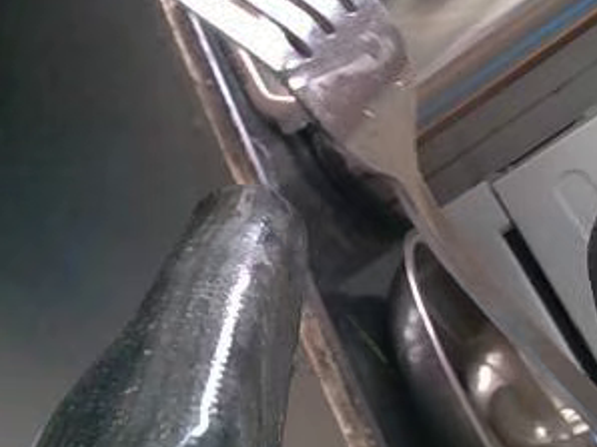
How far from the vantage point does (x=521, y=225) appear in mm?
658

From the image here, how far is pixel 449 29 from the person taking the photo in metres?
0.411

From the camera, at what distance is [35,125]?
16.39 inches

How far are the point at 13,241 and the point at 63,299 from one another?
0.048 meters

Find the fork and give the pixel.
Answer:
(327, 45)

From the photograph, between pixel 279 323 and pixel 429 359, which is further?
pixel 429 359

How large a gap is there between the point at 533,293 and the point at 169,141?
379mm

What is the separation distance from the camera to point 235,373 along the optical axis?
2.59 inches

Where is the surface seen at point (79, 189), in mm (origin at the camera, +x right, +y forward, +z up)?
(-104, 390, 16)

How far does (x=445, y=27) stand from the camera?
1.356ft

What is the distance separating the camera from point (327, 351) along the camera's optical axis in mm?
306

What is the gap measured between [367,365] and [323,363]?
2.1 cm

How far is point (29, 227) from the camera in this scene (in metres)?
0.400

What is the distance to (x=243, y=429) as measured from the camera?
6.4cm

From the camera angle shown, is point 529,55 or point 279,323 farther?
point 529,55

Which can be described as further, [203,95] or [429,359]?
[203,95]

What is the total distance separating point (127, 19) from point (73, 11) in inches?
1.55

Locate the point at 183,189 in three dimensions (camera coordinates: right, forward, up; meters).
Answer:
(-0.050, 0.358, 0.015)
